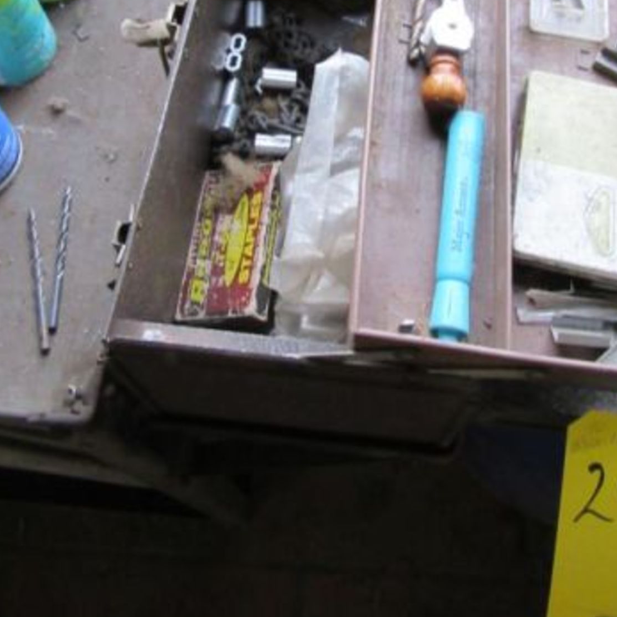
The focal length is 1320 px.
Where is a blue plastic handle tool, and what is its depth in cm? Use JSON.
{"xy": [458, 228], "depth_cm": 66.0}
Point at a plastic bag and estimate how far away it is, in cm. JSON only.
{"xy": [323, 205], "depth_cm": 74.2}
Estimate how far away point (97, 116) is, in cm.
80.3
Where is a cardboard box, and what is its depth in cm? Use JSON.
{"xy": [231, 250], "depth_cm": 75.1}
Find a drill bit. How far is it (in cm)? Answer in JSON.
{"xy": [60, 259], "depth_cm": 74.2}
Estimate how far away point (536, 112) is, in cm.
68.9
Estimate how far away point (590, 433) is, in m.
0.635
